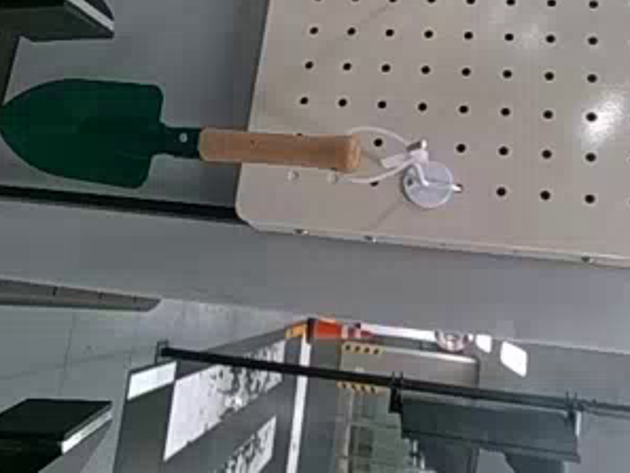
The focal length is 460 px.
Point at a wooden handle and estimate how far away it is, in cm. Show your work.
Location: (323, 151)
Edges: (199, 145), (358, 154)
Size in the image = √((358 - 199)² + (154 - 145)²) = 159 px
True size ≈ 8.9 cm
Distance = focal length · true size / size in the image = 460 · 8.9 / 159 = 25.7 cm
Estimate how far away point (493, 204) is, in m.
0.31
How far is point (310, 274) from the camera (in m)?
0.35
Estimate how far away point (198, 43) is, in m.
0.40
